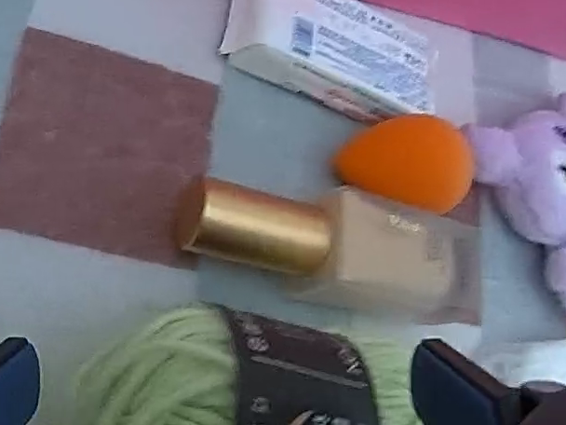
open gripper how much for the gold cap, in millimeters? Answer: 23 mm.
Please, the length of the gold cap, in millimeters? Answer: 50 mm.
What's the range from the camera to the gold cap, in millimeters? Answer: 209 mm.
